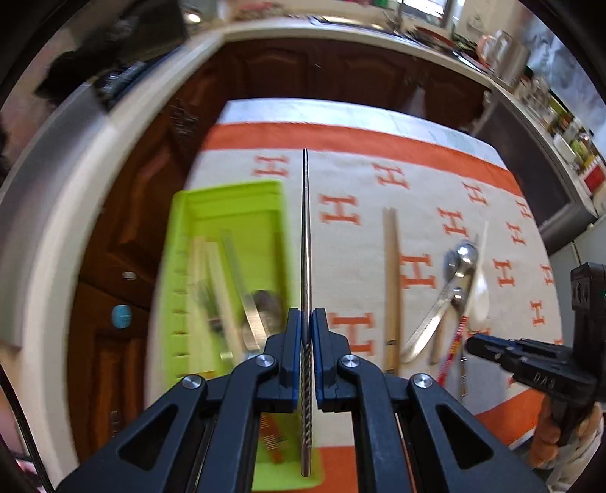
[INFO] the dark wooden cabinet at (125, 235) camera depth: 29.4 cm.
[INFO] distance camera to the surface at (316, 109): 39.0 cm.
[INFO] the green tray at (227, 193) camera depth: 24.3 cm.
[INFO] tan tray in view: No.
